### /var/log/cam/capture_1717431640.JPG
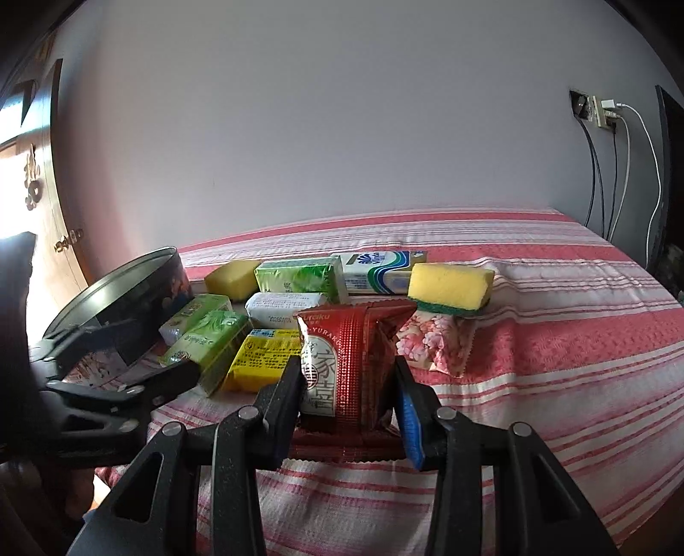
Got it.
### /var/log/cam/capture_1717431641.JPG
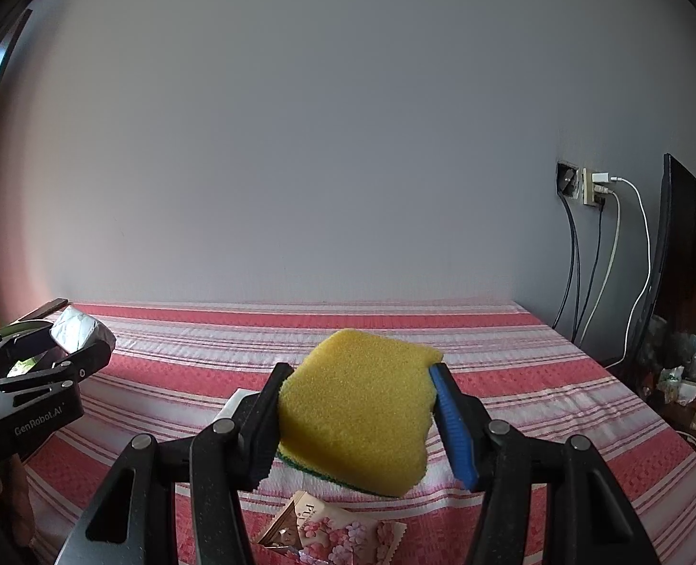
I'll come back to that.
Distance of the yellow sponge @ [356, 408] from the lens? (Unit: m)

0.092 m

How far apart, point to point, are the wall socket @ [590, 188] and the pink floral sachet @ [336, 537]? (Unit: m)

0.742 m

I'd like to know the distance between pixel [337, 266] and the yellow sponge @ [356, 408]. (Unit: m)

0.415 m

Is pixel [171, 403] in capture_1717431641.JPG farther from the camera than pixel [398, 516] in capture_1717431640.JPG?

Yes

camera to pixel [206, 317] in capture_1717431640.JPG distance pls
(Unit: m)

0.198 m

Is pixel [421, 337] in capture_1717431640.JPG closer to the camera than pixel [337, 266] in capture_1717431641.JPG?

Yes

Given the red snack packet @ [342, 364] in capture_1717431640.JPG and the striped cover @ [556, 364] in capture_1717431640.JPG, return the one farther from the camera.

The striped cover

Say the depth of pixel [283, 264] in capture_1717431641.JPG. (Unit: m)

0.496 m

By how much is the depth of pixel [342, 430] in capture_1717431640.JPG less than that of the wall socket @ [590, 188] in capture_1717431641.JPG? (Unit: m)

0.384 m

